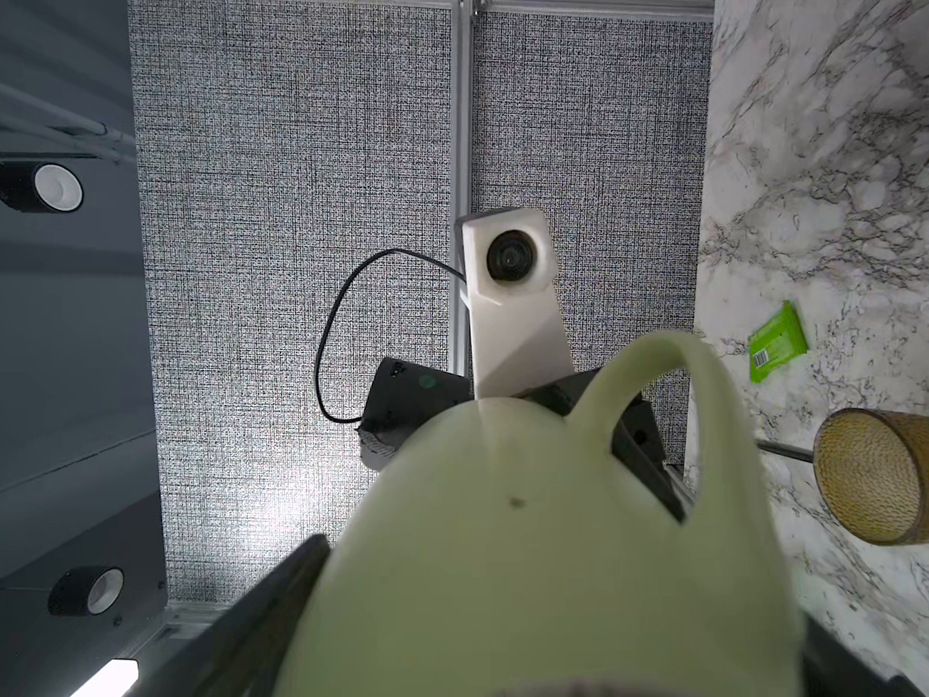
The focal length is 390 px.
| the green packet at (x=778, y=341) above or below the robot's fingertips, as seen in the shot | above |
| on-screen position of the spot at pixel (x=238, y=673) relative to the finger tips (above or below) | below |
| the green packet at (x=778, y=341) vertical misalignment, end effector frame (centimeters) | down 10.1 |
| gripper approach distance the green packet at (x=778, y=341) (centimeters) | 29.4 |
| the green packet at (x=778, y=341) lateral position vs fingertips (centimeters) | right 28.2 |
